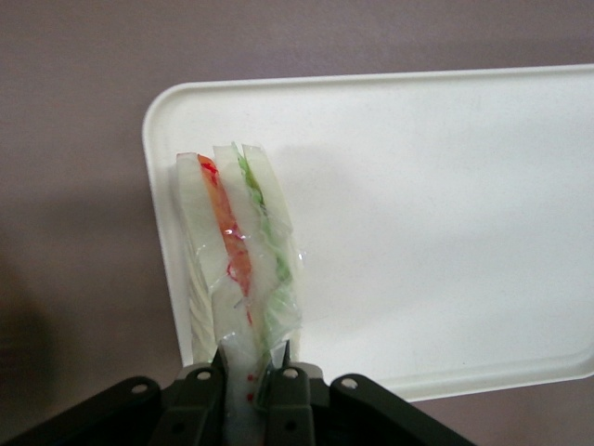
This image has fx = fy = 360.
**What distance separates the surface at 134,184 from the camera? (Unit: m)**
Relative to the camera, the surface at 134,184 sits at a depth of 0.249 meters.

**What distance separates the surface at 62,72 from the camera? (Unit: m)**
Relative to the camera, the surface at 62,72 sits at a depth of 0.226 meters.

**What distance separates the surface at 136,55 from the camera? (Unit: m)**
Relative to the camera, the surface at 136,55 sits at a depth of 0.227 meters.

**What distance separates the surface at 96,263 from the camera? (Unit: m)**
Relative to the camera, the surface at 96,263 sits at a depth of 0.261 meters.

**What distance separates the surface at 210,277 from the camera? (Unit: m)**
Relative to the camera, the surface at 210,277 sits at a depth of 0.151 meters.

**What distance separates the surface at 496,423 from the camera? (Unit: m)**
Relative to the camera, the surface at 496,423 sits at a depth of 0.347 meters.

